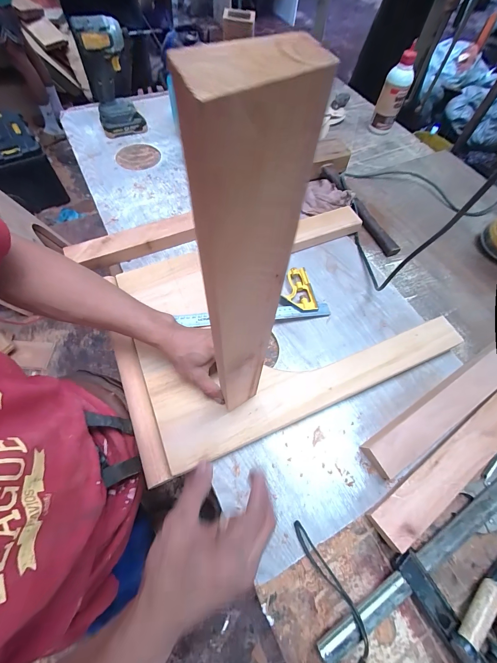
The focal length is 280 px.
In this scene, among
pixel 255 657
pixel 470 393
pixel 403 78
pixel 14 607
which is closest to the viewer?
pixel 14 607

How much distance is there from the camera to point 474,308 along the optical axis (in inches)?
22.97

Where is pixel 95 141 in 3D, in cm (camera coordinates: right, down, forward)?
(-43.2, -53.7, 79.8)

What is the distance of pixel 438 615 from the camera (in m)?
0.349

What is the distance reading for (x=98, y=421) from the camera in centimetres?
40.8

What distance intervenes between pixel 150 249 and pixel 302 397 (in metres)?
0.429

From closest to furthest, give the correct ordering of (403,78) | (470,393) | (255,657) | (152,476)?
(152,476)
(470,393)
(403,78)
(255,657)

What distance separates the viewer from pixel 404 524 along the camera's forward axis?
1.234 feet

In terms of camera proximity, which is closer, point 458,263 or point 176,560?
point 176,560

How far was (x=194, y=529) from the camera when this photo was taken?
24.2cm

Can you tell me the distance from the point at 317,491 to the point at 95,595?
33.5 centimetres

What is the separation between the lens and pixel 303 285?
562mm

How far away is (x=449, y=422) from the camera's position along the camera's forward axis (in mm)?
436

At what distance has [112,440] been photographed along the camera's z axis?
429 millimetres

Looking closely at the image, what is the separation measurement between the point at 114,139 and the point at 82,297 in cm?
70.4

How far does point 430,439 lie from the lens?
42.8cm

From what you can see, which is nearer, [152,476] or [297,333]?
[152,476]

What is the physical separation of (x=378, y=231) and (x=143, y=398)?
0.593 m

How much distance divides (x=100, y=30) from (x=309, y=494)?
105.8 centimetres

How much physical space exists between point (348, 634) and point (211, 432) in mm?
279

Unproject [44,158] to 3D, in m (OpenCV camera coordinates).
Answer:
(-1.326, -1.128, 1.838)

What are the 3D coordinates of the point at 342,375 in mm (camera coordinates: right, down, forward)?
(153, 72, 458)

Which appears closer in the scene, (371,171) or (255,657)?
(371,171)
